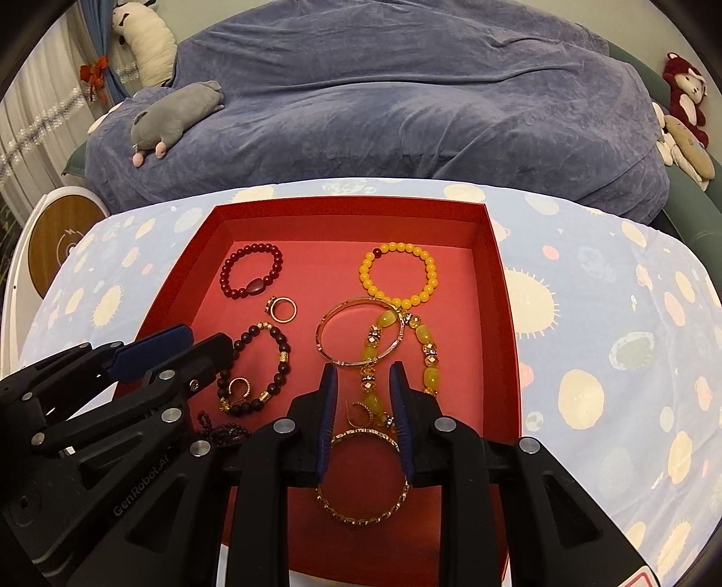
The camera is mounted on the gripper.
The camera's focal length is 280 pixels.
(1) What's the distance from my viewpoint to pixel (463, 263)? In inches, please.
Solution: 8.6 in
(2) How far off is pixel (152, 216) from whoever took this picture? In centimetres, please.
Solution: 33.7 cm
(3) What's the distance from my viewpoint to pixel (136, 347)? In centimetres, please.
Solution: 10.4 cm
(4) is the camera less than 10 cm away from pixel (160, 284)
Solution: no
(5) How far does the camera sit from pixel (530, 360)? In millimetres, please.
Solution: 168 mm
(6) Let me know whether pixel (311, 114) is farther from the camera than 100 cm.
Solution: no
